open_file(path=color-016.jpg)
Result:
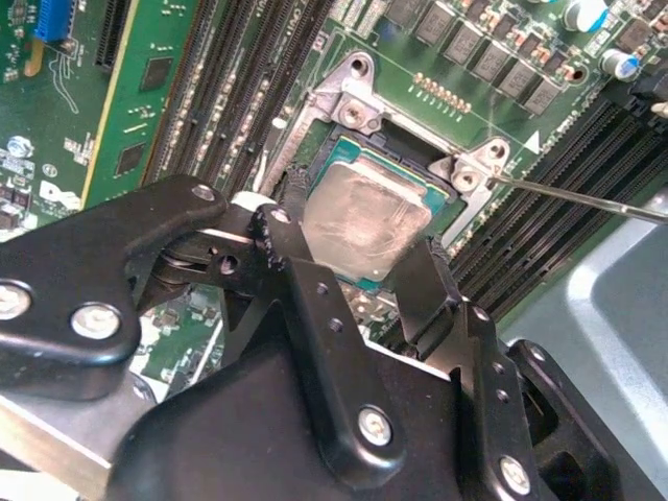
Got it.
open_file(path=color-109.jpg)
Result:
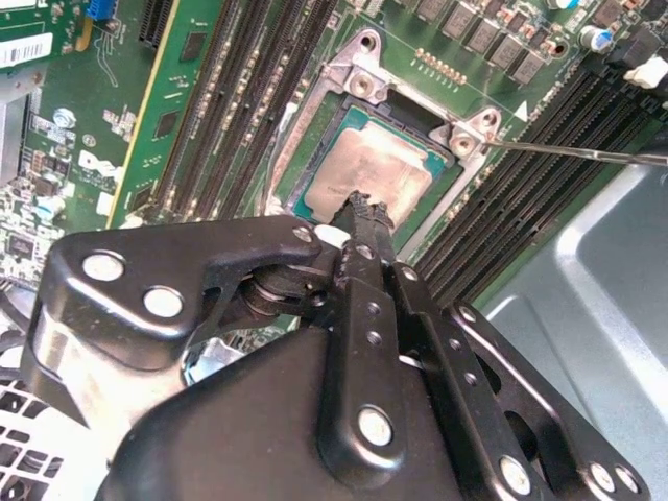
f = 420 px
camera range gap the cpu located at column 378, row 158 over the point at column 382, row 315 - 75 millimeters
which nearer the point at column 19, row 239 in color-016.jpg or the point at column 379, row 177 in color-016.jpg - the point at column 19, row 239 in color-016.jpg
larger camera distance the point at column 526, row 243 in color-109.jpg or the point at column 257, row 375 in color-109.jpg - the point at column 526, row 243 in color-109.jpg
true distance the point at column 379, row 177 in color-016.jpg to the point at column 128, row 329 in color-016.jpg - 103 millimeters
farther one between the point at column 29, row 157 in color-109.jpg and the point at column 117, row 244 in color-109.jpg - the point at column 29, row 157 in color-109.jpg
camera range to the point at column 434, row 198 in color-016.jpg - 149 millimeters
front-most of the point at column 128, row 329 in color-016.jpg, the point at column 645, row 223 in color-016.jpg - the point at column 128, row 329 in color-016.jpg
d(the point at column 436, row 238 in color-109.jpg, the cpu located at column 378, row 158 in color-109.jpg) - 53 millimeters
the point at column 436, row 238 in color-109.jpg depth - 194 millimeters
